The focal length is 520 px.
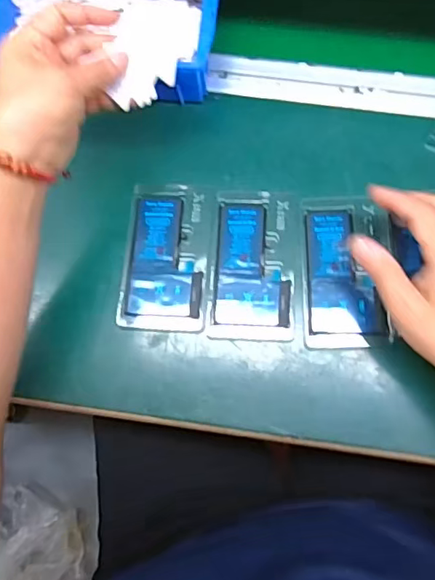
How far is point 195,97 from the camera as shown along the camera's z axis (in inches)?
18.51

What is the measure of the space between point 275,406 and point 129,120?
12.19 inches

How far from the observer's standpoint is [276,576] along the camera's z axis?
1.039 feet

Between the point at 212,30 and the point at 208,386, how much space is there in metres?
0.297

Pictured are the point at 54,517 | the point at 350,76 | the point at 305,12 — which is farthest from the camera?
the point at 54,517

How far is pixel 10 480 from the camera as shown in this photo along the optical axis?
1.096 m

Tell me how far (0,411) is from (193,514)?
22.4 cm

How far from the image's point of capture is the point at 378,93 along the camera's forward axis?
0.469m

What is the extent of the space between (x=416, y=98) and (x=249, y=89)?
6.33 inches

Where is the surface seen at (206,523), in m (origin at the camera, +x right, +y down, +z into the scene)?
(-0.008, 0.215, 0.521)

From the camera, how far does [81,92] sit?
0.344m

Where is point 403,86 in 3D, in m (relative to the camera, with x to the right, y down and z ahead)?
(0.178, -0.194, 0.464)

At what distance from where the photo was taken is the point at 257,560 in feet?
1.117

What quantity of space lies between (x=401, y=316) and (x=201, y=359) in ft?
0.559

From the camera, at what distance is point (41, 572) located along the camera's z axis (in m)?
1.031

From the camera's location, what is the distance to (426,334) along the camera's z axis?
334 mm

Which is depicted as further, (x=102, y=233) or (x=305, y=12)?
(x=305, y=12)

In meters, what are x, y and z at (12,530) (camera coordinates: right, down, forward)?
(-0.349, 0.409, 1.006)

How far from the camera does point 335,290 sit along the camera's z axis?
1.412ft

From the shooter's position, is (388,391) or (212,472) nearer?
(388,391)

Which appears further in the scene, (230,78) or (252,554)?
(230,78)

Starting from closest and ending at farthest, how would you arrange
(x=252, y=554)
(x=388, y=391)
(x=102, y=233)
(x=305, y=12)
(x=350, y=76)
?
(x=252, y=554) → (x=388, y=391) → (x=350, y=76) → (x=102, y=233) → (x=305, y=12)

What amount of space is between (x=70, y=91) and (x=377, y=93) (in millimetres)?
287
